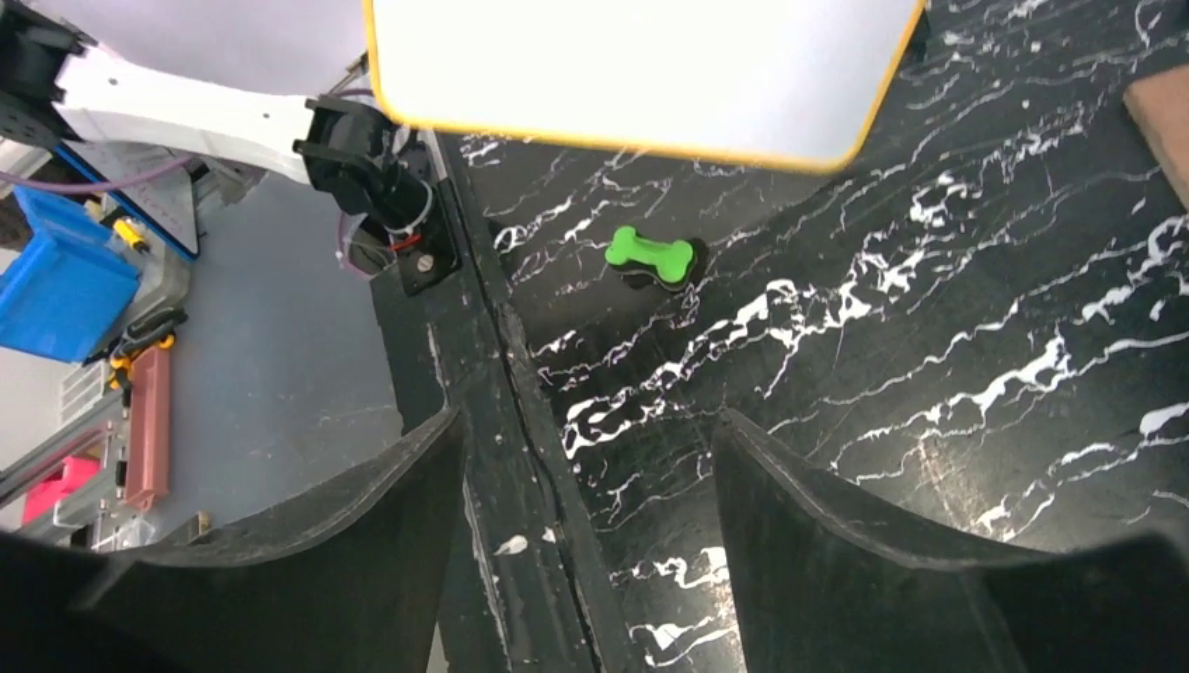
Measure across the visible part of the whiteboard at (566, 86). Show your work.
Real size ≈ 34.4 cm
Edge pixels: (373, 86), (888, 86)
Size in the image = 888 - 373 = 515 px
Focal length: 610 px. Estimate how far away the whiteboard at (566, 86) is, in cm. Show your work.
Depth = focal length * real size / size in the image = 610 * 34.4 / 515 = 40.7 cm
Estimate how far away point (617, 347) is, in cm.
49.8
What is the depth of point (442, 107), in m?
0.415
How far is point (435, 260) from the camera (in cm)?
62.3
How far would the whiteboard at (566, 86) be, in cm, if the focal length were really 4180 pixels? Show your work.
Depth = focal length * real size / size in the image = 4180 * 34.4 / 515 = 279.2 cm
